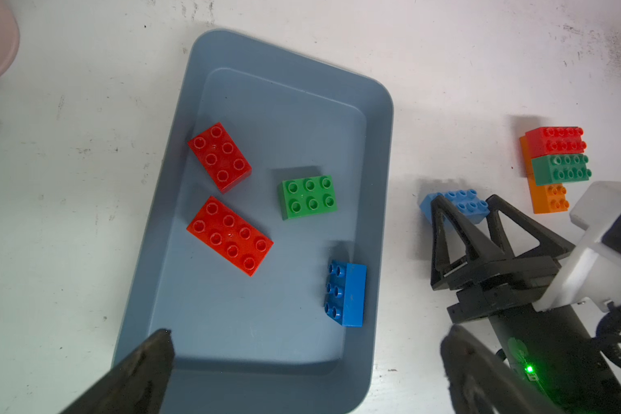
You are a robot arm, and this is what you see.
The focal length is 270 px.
**Given a maximum jaw aperture of 0.02 metres, is the darker blue brick at column 346, row 300 too wide to be grasped between the jaws? Yes or no?**
yes

**If you start at the green brick at column 308, row 196 and move toward the darker blue brick at column 346, row 300 in the picture, do you go down or up?**
down

**Tell me whether the darker blue brick at column 346, row 300 needs to go down or up in the image to reach the tray at column 382, row 156.**
up

